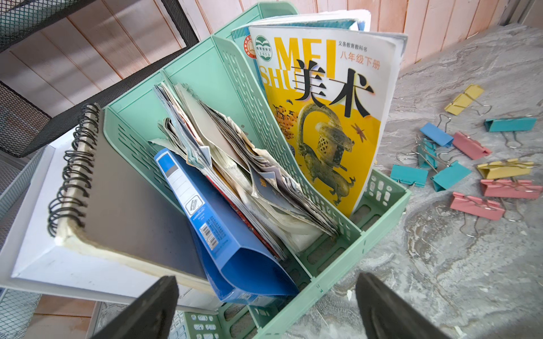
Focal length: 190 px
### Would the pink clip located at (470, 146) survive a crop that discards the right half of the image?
No.

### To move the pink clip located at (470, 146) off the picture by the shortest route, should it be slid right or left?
Right.

